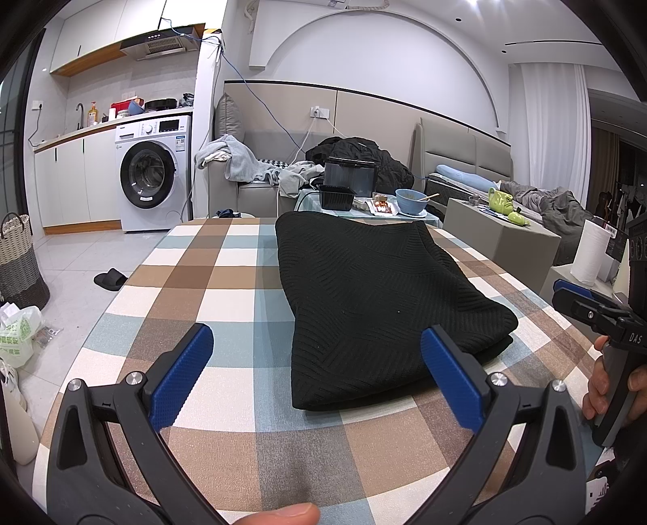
Q1. Which has the larger depth value, pixel x=505, y=156 or pixel x=425, y=308?
A1. Pixel x=505, y=156 sits farther back.

Q2. Is a checked tablecloth visible? Reply YES or NO.
A2. YES

Q3. Point to a slipper.
A3. x=110, y=279

Q4. Depth comparison between pixel x=140, y=347 and the blue bowl: which is farther?
A4. The blue bowl is farther.

Q5. is pixel x=422, y=190 behind pixel x=285, y=374 depth-wise
Reply YES or NO.
A5. YES

